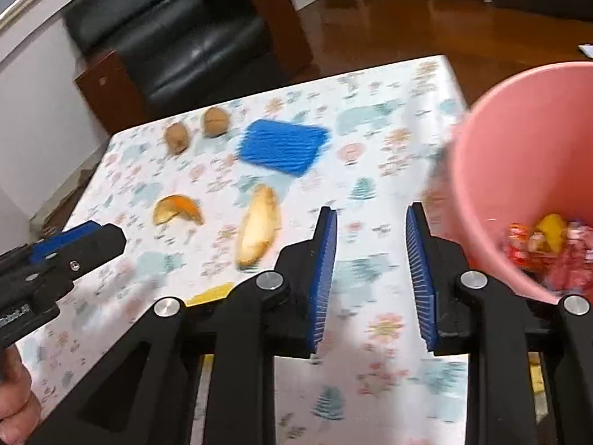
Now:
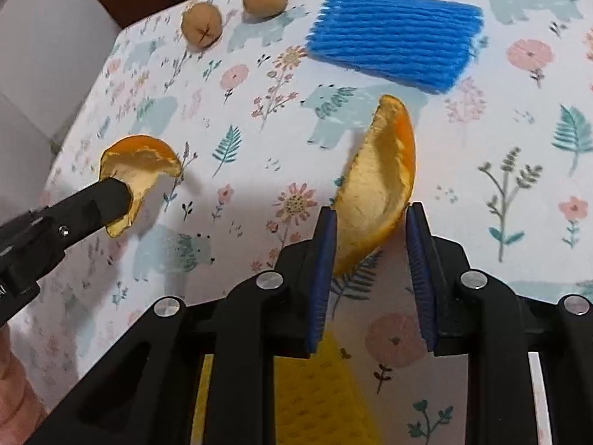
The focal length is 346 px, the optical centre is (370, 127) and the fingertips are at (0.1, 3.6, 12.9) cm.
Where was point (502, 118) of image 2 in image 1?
[327, 186]
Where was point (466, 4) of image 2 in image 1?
[321, 126]
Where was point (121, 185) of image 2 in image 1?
[119, 231]
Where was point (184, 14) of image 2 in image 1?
[165, 129]
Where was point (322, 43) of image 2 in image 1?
[245, 152]
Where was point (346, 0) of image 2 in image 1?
[258, 127]
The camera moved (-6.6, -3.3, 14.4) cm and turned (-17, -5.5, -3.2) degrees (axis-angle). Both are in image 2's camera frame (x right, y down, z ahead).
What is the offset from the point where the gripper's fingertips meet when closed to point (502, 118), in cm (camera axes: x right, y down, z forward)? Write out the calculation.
In image 1: (327, 186)
Lens distortion: small
Without the rotation = (327, 186) rotated by (17, 5.5, 3.2) degrees = (360, 81)
Parallax in x = 360 − 502 = -142 px
Pixels from centre = 360 − 370 = -10 px
Depth = (focal length × move right − pixels from centre × move ahead) ÷ parallax = (346 × (-6.6) − (-10) × 14.4) ÷ (-142) = (-2283.6 − (-144)) ÷ (-142) = -2139.6 ÷ (-142) = 15.1 cm
Right of the camera ≈ 6.1 cm
Down from the camera ≈ -0.4 cm
From the fingertips = (right, down, depth) − fingertips = (6.1, -0.4, 15.1) − (0.1, 3.6, 12.9) = (6.0, -4.0, 2.2) cm
Between the fingers? no
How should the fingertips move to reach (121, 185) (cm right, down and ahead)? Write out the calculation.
In image 1: (119, 231)
Lens distortion: too large to triangulate
Estimated depth ≈ 12.7 cm
Right of the camera ≈ -11.4 cm
Down from the camera ≈ 2.7 cm
From the fingertips = (right, down, depth) − fingertips = (-11.4, 2.7, 12.7) − (0.1, 3.6, 12.9) = (-11.5, -0.9, -0.2) cm
Between the fingers? no
